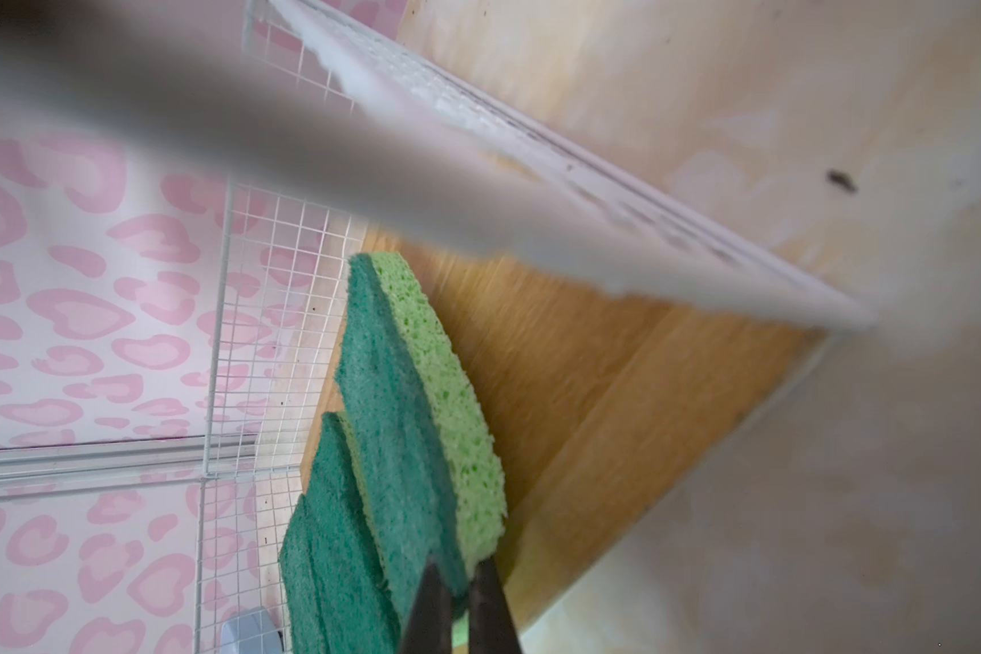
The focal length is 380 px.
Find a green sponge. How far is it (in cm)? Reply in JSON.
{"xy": [434, 478], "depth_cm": 9.4}
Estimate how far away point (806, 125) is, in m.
0.074
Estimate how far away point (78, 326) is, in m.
0.385
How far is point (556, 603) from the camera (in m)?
0.117
